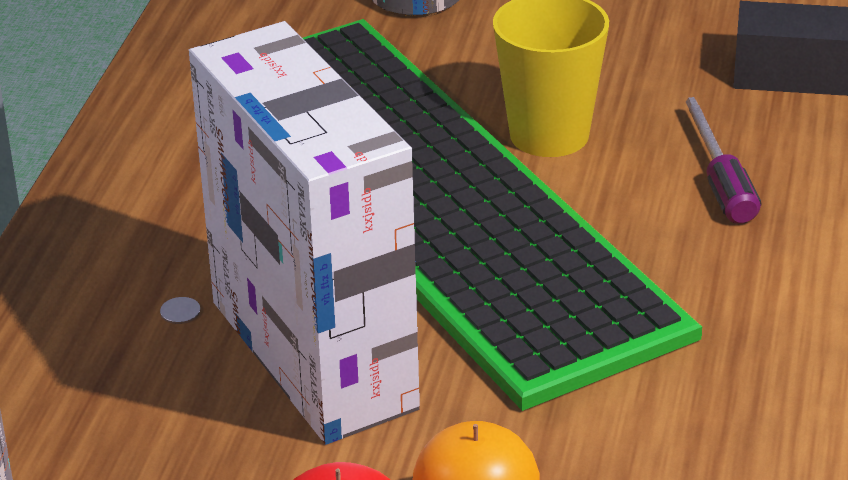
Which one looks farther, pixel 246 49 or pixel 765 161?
pixel 765 161

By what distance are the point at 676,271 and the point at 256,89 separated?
0.32m

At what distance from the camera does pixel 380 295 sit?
126.5cm

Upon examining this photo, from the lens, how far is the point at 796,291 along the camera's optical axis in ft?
4.64

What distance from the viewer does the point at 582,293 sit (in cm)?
139.1

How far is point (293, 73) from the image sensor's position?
50.48 inches

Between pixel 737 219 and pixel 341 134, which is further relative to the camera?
pixel 737 219

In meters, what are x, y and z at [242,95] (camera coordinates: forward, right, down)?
(1.264, -0.103, -0.082)

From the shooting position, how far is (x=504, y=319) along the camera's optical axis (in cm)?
137.6

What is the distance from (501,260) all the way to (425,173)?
11.4cm

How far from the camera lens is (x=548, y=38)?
1.56m

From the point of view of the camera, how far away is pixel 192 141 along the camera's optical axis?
156.9 cm

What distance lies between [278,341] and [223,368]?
5.8cm

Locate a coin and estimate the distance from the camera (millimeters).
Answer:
(180, 310), 1410 millimeters

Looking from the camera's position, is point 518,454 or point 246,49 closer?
point 518,454

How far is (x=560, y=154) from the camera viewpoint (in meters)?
1.54

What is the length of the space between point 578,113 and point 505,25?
0.259ft

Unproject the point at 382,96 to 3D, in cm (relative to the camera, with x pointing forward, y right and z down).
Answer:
(158.0, -2.9, -10.2)

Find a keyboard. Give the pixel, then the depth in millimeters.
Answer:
(505,243), 1435 millimeters
